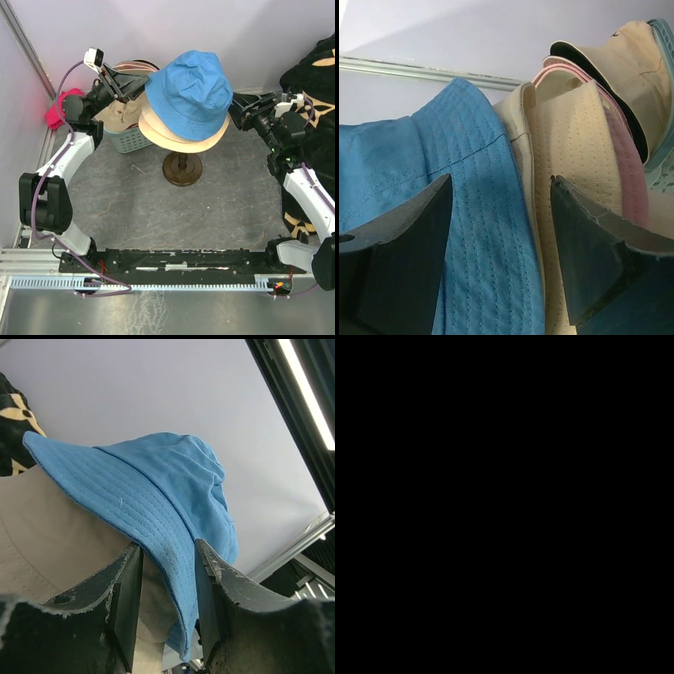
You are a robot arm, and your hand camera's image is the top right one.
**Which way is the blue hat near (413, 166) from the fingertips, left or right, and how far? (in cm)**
left: 5.0

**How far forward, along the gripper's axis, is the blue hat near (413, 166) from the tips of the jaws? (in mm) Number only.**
20

